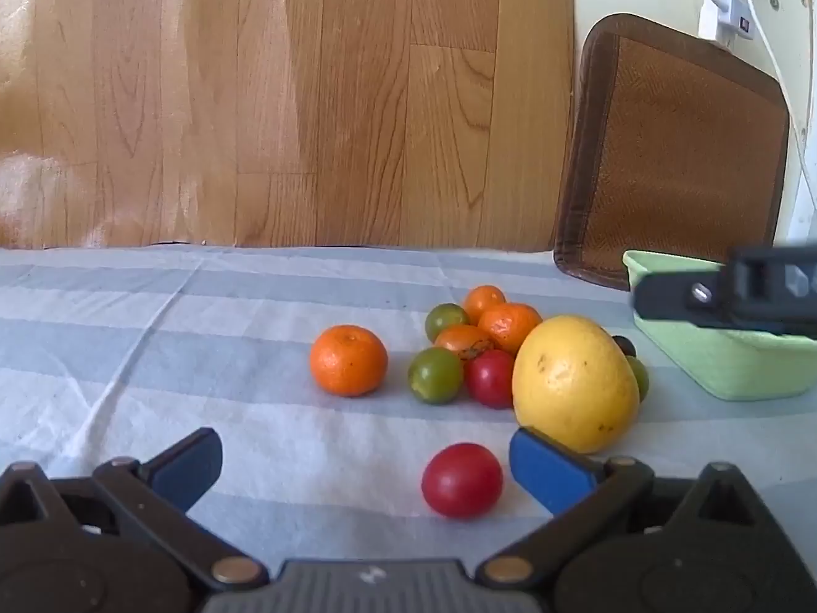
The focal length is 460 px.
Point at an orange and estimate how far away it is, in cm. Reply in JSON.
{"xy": [348, 358], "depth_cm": 21.9}
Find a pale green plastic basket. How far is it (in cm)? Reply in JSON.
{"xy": [735, 364], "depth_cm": 21.6}
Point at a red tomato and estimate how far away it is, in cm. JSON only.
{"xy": [464, 478], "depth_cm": 15.5}
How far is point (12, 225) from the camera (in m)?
0.44
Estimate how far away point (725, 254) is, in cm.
48.9
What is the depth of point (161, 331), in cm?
27.6
